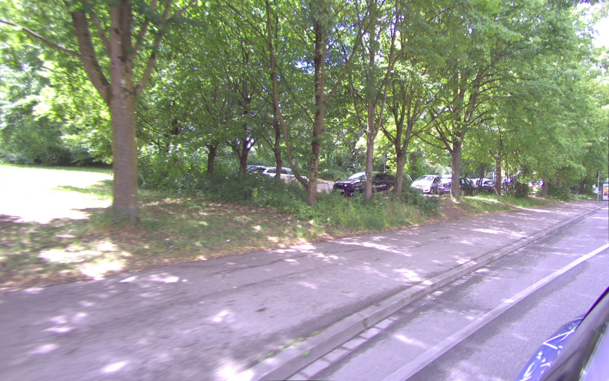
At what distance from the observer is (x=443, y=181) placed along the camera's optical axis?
23.6m

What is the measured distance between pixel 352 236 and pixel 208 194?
6.57m

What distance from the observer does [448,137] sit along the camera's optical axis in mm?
19862

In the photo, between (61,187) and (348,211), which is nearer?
(348,211)

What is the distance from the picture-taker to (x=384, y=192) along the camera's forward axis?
1141 centimetres

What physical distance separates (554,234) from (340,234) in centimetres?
775

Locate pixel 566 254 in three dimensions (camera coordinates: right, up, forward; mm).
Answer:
(6098, -1485, 7220)

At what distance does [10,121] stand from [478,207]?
111ft

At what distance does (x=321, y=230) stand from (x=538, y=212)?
1514 centimetres

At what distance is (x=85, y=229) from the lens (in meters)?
5.73

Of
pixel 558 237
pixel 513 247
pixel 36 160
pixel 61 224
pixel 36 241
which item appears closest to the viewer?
pixel 36 241

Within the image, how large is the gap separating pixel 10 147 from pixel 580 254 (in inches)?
1752

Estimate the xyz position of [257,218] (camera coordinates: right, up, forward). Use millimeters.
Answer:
(-1129, -807, 8296)

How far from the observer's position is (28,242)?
16.7 feet

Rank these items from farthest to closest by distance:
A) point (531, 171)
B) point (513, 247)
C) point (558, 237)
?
point (531, 171), point (558, 237), point (513, 247)

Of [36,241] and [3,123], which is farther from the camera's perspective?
[3,123]

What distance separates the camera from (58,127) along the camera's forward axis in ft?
40.1

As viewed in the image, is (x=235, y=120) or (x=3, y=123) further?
(x=3, y=123)

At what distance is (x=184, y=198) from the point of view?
1092 cm

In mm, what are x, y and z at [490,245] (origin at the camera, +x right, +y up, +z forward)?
(4583, -1358, 7597)

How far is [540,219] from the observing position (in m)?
13.5

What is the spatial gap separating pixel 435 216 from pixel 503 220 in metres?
2.98

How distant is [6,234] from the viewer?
5.34 m
